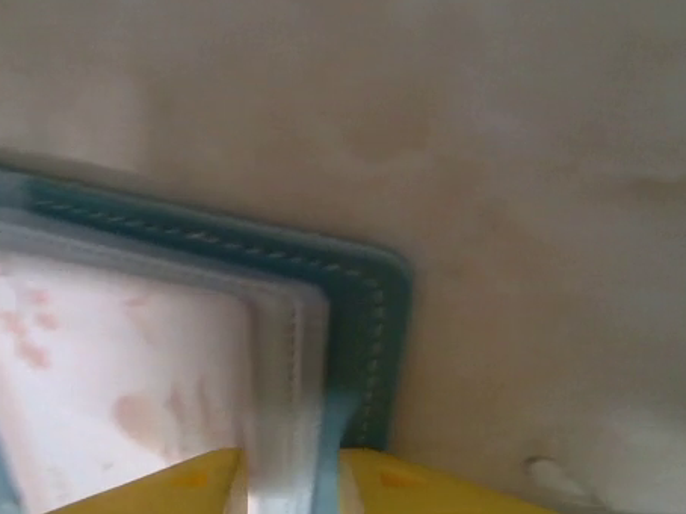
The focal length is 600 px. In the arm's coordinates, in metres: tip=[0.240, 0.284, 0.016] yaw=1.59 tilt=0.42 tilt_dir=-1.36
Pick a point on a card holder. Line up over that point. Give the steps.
Card holder: pixel (372, 298)
Going straight down, the gripper lands at: (300, 467)
Offset right in the image ≈ 0.009 m
Offset up in the image ≈ 0.034 m
Image right, in the arm's axes = (cos(yaw), sin(yaw)) = (cos(1.59), sin(1.59)) = (-0.019, 1.000)
Image up, in the arm's axes = (-sin(yaw), cos(yaw)) = (-1.000, -0.019)
Move = offset right * image right + offset up * image up = 0.009 * (-0.019, 1.000) + 0.034 * (-1.000, -0.019) = (-0.034, 0.008) m
Target = tip + move = (0.240, 0.284) + (-0.034, 0.008) = (0.206, 0.292) m
Length of the move = sqrt((-0.034)^2 + 0.008^2) = 0.035 m
Lined up already (within 0.02 m)? 0.035 >= 0.02, so no
